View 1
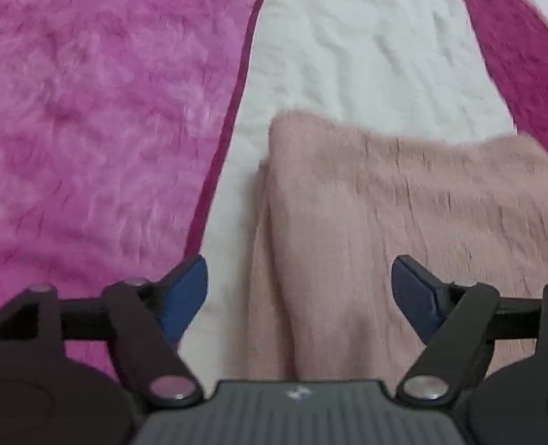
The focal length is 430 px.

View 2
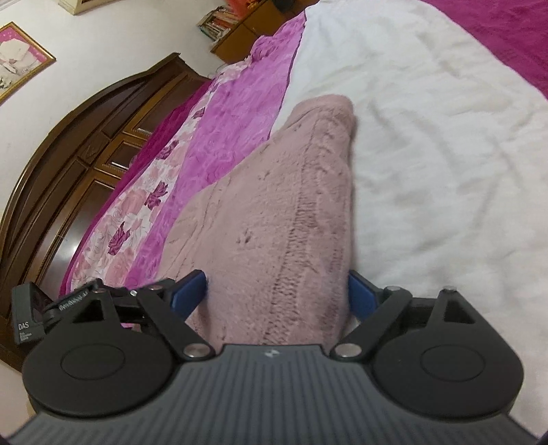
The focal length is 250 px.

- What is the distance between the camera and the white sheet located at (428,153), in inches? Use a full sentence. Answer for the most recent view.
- The white sheet located at (428,153) lies at roughly 5.7 inches from the camera.
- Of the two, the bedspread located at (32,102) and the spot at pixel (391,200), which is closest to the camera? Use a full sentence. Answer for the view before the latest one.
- When the bedspread located at (32,102) and the spot at pixel (391,200) are compared by distance to the camera, the closer is the spot at pixel (391,200).
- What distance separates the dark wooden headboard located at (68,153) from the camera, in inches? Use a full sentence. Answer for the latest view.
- The dark wooden headboard located at (68,153) sits 35.4 inches from the camera.
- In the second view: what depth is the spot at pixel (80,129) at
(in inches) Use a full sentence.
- Seen from the camera, the spot at pixel (80,129) lies at a depth of 38.1 inches.
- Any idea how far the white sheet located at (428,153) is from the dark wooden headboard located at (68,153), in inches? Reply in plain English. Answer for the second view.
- Straight-line distance, the white sheet located at (428,153) to the dark wooden headboard located at (68,153): 52.9 inches.
